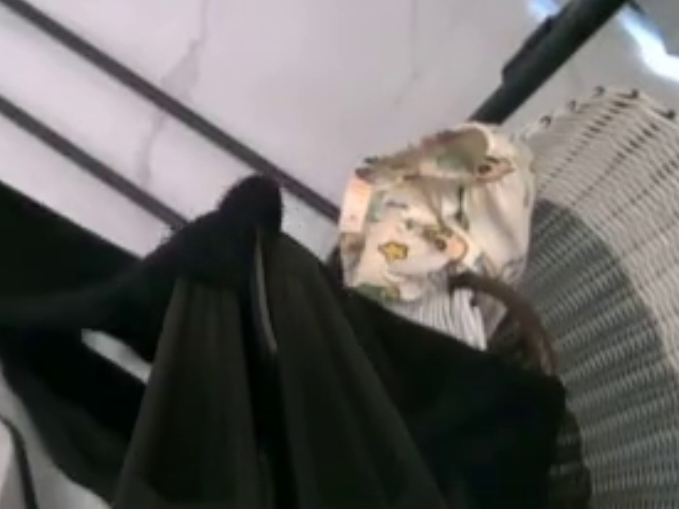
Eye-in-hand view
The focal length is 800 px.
Input: The spot at (618,38) and the spot at (581,109): which of them is farther from the lens?
(1) the spot at (618,38) (2) the spot at (581,109)
Output: (1)
Input: what depth is the spot at (379,174) at
(1) 342 mm (2) 630 mm (3) 1160 mm
Output: (2)
Input: How far are the spot at (379,174) and the spot at (618,38) from each other?
(1) 499 mm (2) 930 mm
Output: (2)
Input: Is the spot at (625,75) nearer to the camera than the spot at (43,149), or the other way round?
(1) the spot at (43,149) (2) the spot at (625,75)
Output: (1)
Input: Kindly provide the distance between the spot at (608,492) and the spot at (581,109).
(1) 416 mm (2) 913 mm
Output: (1)
Input: Based on this photo, what's the distance between the spot at (43,149) and the spot at (529,55)?
(1) 1159 mm (2) 4028 mm (3) 2161 mm (4) 622 mm
Output: (4)
Input: Range to the spot at (529,55)?
(1) 684 mm (2) 1435 mm
Output: (1)
Input: The spot at (608,492) is how far from the camera?
(1) 532 mm (2) 184 mm (3) 313 mm (4) 905 mm
Output: (4)
